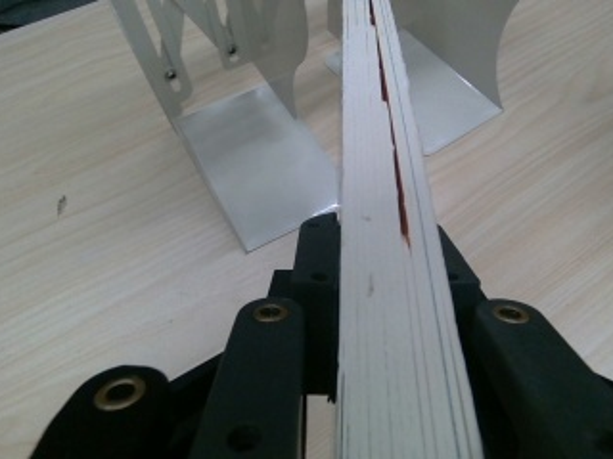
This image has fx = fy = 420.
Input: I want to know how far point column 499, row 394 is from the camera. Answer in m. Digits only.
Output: 0.059
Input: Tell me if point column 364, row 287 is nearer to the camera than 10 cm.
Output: yes
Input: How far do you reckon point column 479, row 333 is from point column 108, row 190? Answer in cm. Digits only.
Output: 29.4
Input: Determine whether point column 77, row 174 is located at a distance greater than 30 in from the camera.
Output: no
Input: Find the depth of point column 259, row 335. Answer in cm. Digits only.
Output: 6.9
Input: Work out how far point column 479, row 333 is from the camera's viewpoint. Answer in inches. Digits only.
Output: 2.7
